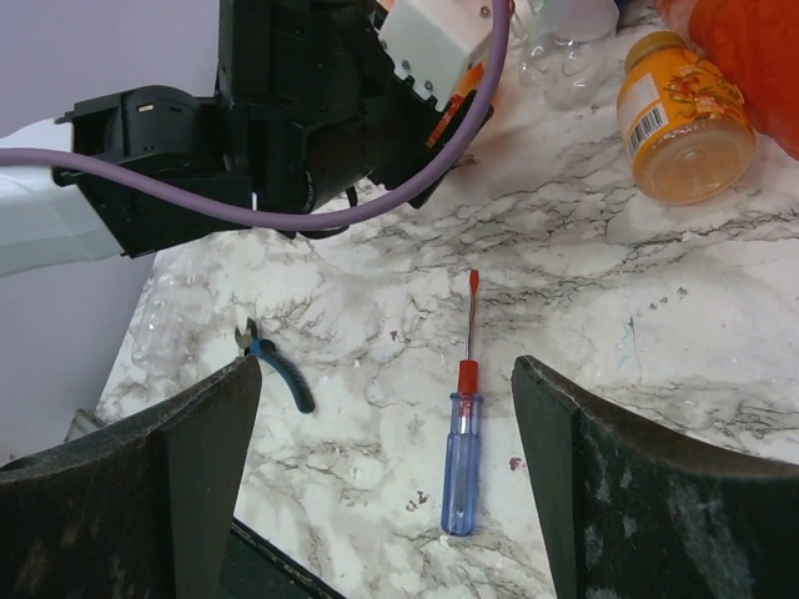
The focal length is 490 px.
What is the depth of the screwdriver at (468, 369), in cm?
35.2
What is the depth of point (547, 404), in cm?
11.3
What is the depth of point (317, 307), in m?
0.500
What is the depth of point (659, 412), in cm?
29.0
